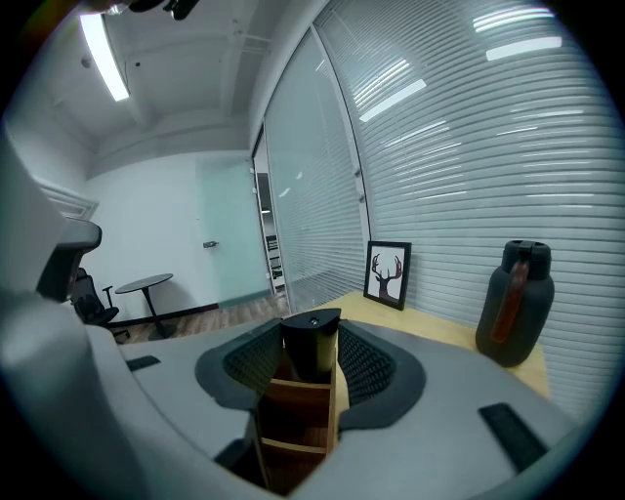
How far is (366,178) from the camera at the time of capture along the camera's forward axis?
0.493 metres

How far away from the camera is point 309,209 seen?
87.5 centimetres

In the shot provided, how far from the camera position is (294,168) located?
0.925 m

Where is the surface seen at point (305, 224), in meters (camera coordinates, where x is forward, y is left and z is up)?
(0.951, 0.050, 0.161)

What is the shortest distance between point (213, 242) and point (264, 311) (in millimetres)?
1266

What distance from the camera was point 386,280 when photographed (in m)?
0.464

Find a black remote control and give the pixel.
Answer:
(311,354)

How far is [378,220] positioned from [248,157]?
250.9 cm

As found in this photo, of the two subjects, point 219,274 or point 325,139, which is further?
point 219,274

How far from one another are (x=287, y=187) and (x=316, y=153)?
17.36 inches

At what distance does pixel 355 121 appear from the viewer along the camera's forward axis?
451mm

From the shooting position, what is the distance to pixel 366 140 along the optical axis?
44.4cm

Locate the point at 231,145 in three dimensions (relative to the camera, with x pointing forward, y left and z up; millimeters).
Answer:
(1957, 1333, 1711)

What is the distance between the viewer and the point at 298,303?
1392 mm

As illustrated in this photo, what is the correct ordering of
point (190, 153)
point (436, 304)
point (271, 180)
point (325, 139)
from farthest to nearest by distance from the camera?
point (190, 153) → point (271, 180) → point (325, 139) → point (436, 304)

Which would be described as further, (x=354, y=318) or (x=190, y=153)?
(x=190, y=153)

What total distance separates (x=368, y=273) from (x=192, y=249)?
2.409 meters

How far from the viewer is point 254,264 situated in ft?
7.675
